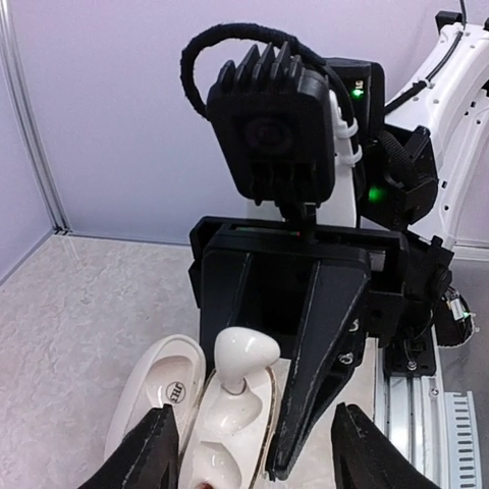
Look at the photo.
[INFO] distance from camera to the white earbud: 0.10 meters
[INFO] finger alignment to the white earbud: 0.00 meters to the left, 0.02 meters up
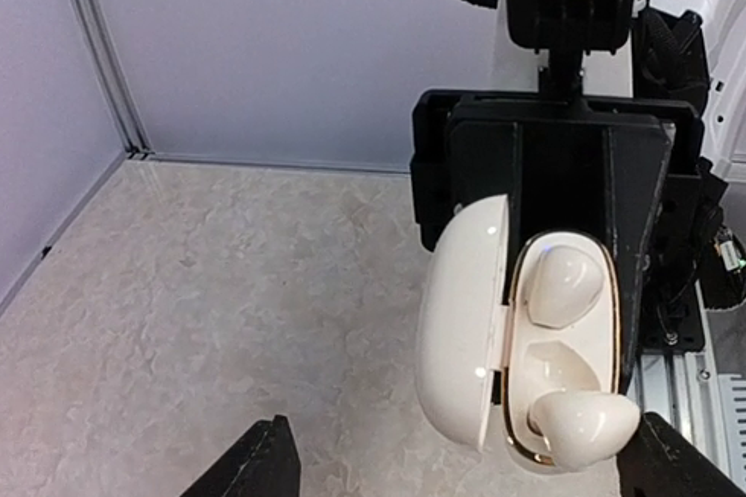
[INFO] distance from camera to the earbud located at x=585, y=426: 0.08 meters
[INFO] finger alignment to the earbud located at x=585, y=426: 0.02 meters to the right, 0.01 meters up
